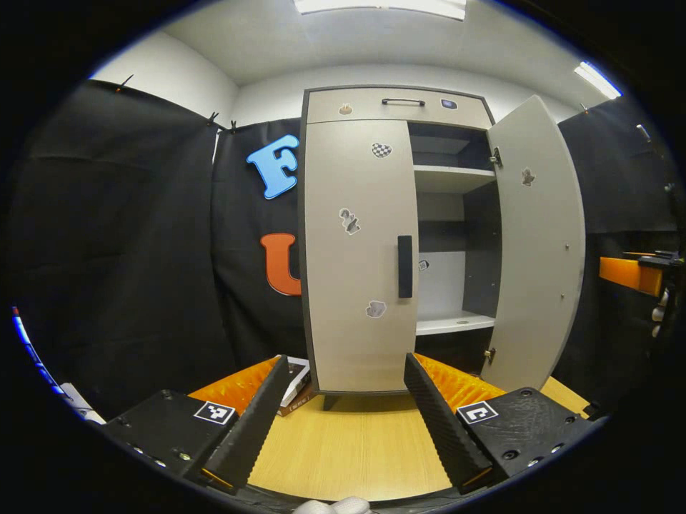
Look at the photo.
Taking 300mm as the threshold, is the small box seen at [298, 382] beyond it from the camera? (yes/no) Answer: yes
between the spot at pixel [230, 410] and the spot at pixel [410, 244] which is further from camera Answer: That's the spot at pixel [410, 244].
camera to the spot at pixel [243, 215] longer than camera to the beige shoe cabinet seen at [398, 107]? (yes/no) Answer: yes
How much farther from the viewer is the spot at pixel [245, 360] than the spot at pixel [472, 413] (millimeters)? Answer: Just about 937mm.
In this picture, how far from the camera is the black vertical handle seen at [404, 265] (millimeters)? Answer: Its depth is about 469mm.
